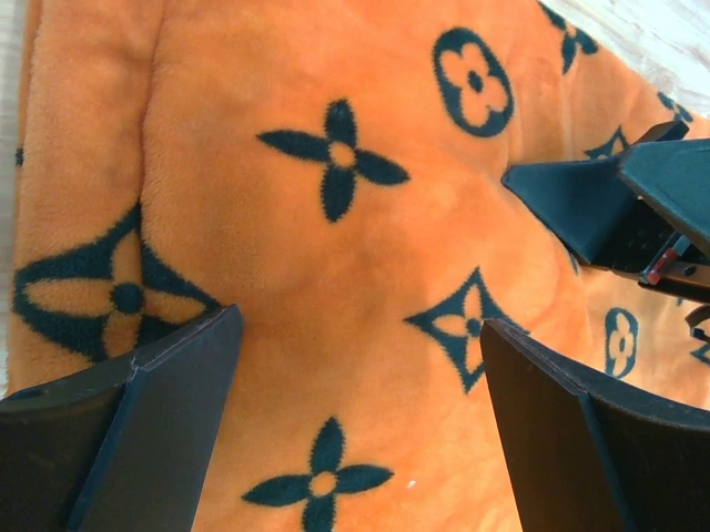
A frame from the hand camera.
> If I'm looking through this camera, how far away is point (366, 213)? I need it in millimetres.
Looks like 177 millimetres.
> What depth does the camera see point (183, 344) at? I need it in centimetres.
10.7 centimetres or so.
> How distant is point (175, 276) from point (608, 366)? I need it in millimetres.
My estimate is 278 millimetres.
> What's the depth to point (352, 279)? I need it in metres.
That's 0.173 metres.
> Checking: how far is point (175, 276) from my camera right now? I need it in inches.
I'd say 5.3 inches.
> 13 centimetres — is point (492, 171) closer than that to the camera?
No
